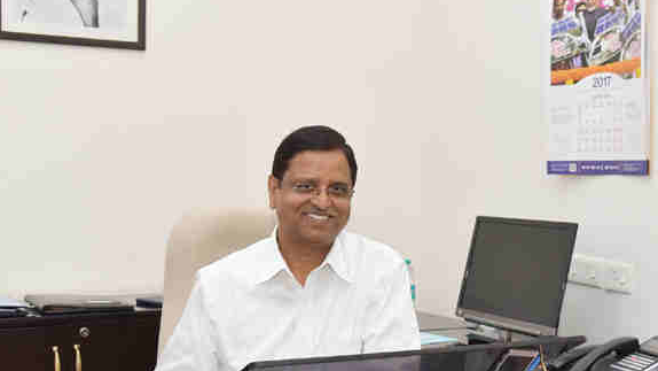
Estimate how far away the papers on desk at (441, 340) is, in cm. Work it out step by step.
Edge pixels: (420, 339), (458, 339)
True span ≈ 11.1 cm
Span in pixels = 458 - 420 = 38 px
Focal length ≈ 870 px
Depth = focal length * true span / span in pixels = 870 * 11.1 / 38 = 254.1 cm
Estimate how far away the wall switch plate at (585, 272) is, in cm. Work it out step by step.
Edge pixels: (583, 254), (583, 285)
True span ≈ 9.0 cm
Span in pixels = 285 - 254 = 31 px
Depth = focal length * true span / span in pixels = 870 * 9.0 / 31 = 252.6 cm
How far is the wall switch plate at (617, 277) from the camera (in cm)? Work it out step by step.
Edge pixels: (619, 262), (619, 292)
True span ≈ 8.7 cm
Span in pixels = 292 - 262 = 30 px
Depth = focal length * true span / span in pixels = 870 * 8.7 / 30 = 252.3 cm
